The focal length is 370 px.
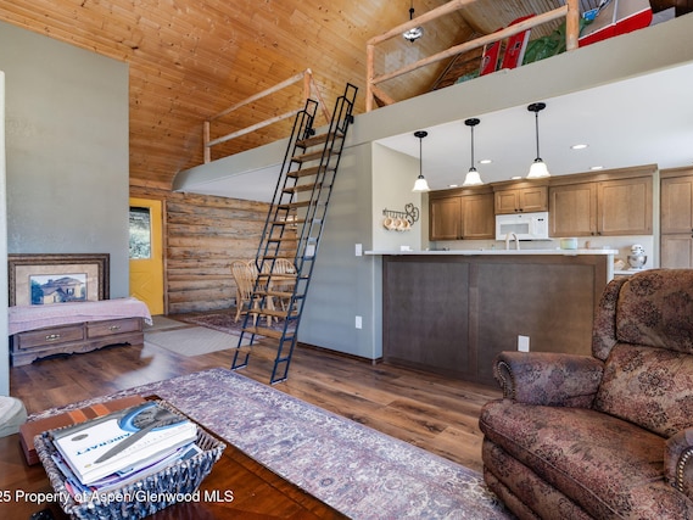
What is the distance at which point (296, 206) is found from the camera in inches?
154

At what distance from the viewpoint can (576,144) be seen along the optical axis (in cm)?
379

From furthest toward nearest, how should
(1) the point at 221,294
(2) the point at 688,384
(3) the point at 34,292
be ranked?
1. (1) the point at 221,294
2. (3) the point at 34,292
3. (2) the point at 688,384

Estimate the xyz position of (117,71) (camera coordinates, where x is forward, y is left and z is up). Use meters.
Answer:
(4.74, 2.90, 2.40)

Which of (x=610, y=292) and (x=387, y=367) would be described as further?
(x=387, y=367)

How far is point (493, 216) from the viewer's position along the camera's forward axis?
591cm

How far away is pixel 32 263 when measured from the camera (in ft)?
13.9

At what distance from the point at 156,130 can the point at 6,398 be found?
16.1 feet

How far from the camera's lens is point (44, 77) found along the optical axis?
4.33 meters

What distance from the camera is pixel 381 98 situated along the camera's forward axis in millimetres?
4077

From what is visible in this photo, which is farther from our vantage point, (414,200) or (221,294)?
(221,294)

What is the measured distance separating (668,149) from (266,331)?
4647mm

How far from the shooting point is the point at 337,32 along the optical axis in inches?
218

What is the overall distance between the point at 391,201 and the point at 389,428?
7.84 ft

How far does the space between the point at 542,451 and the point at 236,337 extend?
4.19m

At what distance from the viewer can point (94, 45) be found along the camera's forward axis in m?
4.54

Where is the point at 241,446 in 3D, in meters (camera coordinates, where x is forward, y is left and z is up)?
(2.09, 0.59, -1.05)

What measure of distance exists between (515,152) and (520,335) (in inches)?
87.2

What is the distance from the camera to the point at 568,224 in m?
5.25

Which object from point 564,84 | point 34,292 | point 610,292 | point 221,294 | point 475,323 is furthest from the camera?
point 221,294

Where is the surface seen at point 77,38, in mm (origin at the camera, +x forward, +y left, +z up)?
(4427, 3174, 2620)

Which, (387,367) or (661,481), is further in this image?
(387,367)

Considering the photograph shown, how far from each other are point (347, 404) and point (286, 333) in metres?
1.00
